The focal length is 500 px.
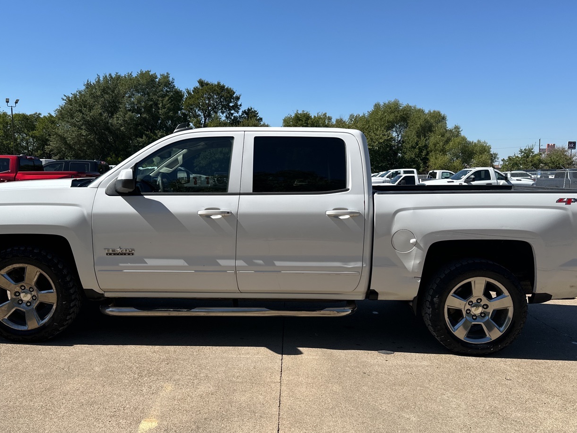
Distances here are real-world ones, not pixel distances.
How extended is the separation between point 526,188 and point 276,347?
9.60 ft

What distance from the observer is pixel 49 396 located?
3419 millimetres

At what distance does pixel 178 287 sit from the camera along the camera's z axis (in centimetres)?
442

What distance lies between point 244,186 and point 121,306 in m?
1.66

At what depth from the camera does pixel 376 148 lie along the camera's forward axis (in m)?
59.3

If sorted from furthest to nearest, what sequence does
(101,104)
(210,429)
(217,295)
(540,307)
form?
(101,104), (540,307), (217,295), (210,429)

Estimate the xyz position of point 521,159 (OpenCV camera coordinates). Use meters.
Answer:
(31.75, -7.75, 69.84)

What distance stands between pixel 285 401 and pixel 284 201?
1.66m

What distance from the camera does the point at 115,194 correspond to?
4.34m

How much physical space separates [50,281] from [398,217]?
123 inches

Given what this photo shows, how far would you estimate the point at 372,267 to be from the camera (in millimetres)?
4342

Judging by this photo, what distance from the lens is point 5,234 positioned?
4.36 m

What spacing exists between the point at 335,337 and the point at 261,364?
1012 mm

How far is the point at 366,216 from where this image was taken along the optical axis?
14.0 ft

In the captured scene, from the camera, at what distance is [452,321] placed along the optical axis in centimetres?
444

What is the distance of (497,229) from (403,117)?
2961 inches

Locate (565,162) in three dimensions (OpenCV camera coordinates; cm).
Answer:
(4119, -798, 7648)

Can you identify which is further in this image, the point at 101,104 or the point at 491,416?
the point at 101,104

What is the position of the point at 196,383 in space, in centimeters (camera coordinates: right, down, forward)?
(-69, 125, 370)

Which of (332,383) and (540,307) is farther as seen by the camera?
(540,307)

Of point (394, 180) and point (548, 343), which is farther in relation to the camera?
point (394, 180)

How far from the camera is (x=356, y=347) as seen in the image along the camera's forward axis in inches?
180

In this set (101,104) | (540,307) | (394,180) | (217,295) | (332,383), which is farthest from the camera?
(101,104)
